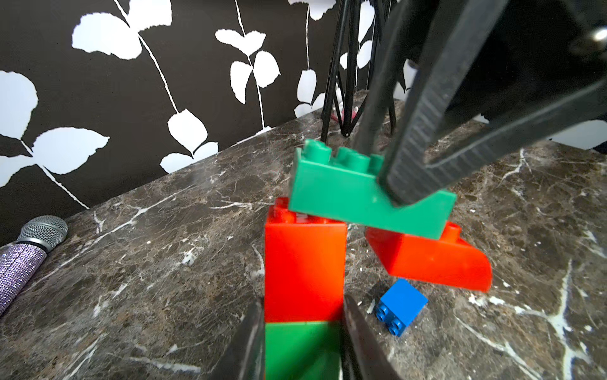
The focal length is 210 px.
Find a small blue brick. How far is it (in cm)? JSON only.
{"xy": [403, 301], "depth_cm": 22.3}
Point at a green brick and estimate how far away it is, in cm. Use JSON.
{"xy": [336, 190], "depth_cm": 7.8}
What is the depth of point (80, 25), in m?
0.337
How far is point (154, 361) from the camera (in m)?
0.230
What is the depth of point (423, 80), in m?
0.065
